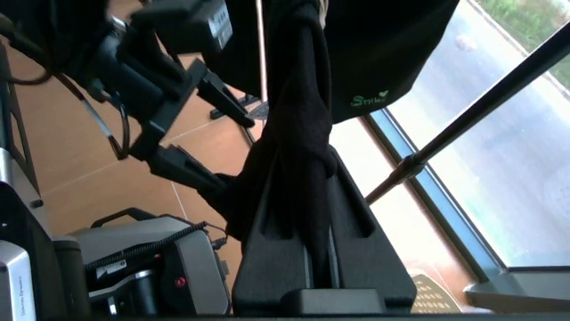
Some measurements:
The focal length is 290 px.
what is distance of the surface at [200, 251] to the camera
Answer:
0.92 m from the camera.
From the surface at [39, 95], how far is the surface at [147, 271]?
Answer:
Approximately 1.06 m.
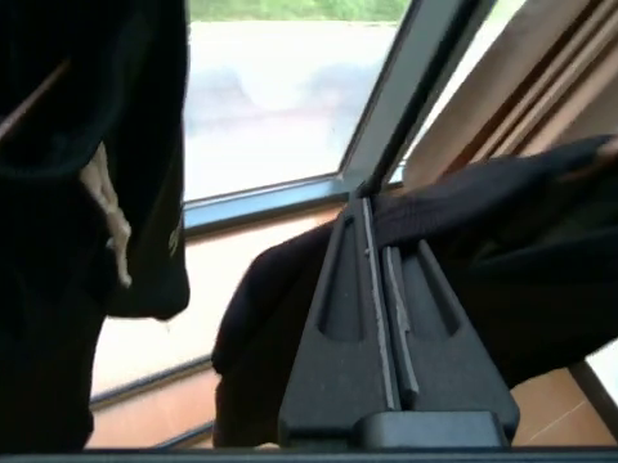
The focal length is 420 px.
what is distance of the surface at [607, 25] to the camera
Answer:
0.78 m from the camera.
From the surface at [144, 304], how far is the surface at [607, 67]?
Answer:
Approximately 1.02 m.
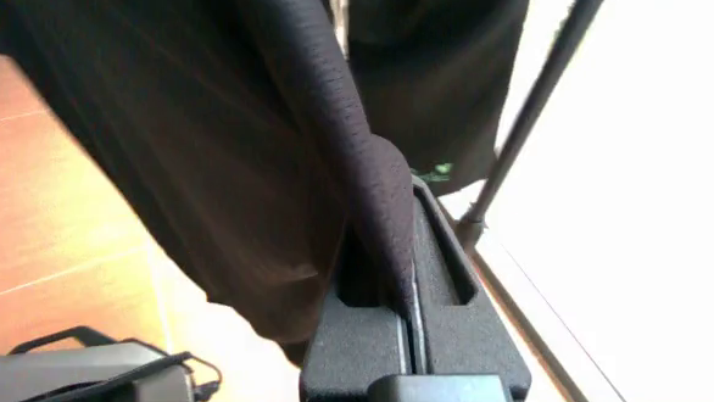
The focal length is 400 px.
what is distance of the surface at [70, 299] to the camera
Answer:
1.11 m from the camera.
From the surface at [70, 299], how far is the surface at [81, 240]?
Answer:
Approximately 0.20 m.
